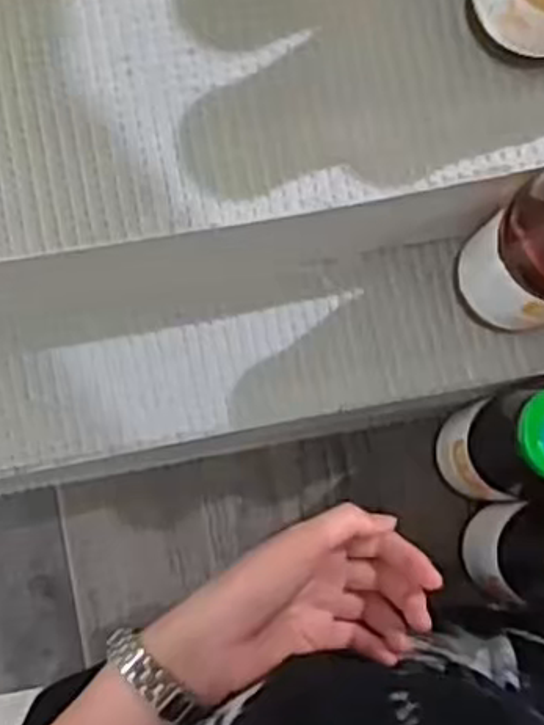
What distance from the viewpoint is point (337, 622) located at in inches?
20.05

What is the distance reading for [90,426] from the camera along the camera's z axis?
52.7 centimetres

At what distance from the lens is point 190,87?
1.495 ft

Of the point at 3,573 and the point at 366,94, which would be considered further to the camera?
the point at 3,573

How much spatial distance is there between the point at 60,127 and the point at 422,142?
16.7 centimetres

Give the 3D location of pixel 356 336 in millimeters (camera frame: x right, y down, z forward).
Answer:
(47, -14, 544)

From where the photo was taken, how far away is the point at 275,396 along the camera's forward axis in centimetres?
53.5

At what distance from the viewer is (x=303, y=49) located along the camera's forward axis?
46.4cm

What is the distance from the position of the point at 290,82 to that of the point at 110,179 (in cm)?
9.5

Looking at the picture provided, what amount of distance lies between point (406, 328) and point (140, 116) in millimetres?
193

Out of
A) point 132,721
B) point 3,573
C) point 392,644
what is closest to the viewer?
point 132,721

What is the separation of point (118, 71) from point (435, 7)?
151 millimetres

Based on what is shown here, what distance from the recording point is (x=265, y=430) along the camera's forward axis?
0.541 m

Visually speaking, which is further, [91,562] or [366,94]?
[91,562]

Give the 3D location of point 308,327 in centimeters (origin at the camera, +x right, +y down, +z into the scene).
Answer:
(2.0, -1.9, 54.2)

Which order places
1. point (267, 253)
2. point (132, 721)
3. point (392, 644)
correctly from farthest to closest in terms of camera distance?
1. point (267, 253)
2. point (392, 644)
3. point (132, 721)

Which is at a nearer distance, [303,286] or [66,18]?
[66,18]

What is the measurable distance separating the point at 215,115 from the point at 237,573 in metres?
0.214

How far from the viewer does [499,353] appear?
21.69 inches

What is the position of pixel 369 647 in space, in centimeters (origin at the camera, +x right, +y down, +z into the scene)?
(5.1, 14.9, 50.3)

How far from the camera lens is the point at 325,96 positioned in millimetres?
462

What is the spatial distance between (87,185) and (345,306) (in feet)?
0.550

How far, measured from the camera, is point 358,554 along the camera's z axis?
50.5 centimetres
